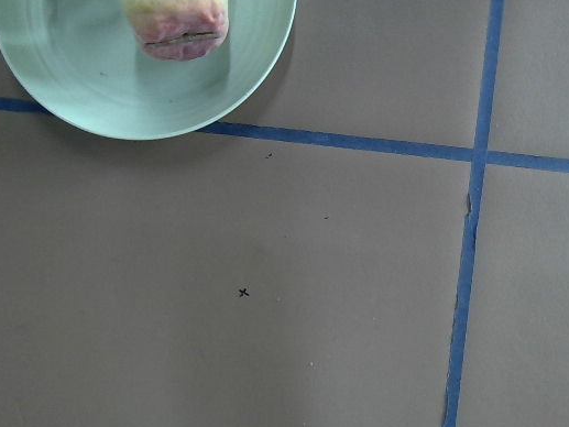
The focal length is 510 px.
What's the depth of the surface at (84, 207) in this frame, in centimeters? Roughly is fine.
The camera is 41 centimeters from the surface at (84, 207).

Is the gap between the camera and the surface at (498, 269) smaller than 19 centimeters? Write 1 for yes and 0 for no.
0

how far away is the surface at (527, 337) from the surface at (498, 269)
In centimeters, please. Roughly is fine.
About 6 centimeters, straight-line.

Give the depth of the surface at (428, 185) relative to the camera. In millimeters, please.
The depth is 386 millimeters.

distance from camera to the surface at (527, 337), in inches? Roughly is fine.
The camera is 15 inches from the surface at (527, 337).

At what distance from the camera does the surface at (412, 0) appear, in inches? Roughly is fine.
It's about 15 inches away.

